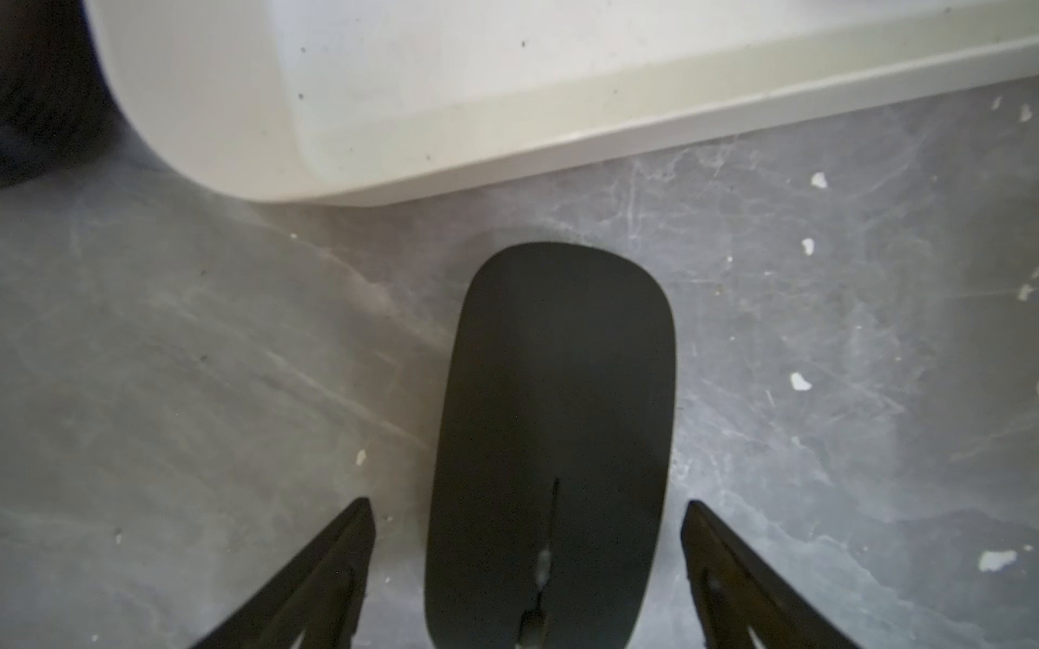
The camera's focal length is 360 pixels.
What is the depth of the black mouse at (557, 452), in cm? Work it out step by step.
Physical size ≈ 6.3 cm
Edges: (439, 439), (668, 465)
Size in pixels = √((668 - 439)² + (465 - 439)²) = 230 px
Depth = focal length × physical size / size in pixels = 360 × 6.3 / 230 = 9.9 cm
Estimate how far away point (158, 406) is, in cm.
10.3
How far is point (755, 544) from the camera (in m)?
0.106
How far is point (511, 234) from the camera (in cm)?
10.3
